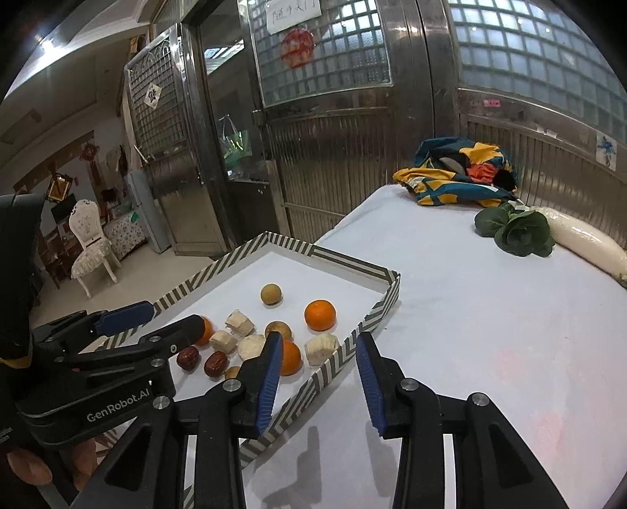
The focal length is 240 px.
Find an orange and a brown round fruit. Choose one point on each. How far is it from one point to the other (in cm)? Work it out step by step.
Orange: at (318, 311), depth: about 23.6 cm
Brown round fruit: at (270, 292), depth: about 28.0 cm
Offset across the image: about 5.8 cm
Depth offset = 28.0 - 23.6 = 4.4 cm
Total distance = sqrt(offset across the image^2 + depth offset^2) = sqrt(5.8^2 + 4.4^2) = 7.3 cm
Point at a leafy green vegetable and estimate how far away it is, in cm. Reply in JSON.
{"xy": [493, 218], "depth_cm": 33.9}
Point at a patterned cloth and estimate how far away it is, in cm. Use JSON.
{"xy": [441, 179], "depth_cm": 44.0}
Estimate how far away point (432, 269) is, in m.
0.303
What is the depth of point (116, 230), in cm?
226.5
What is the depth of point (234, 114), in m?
1.309
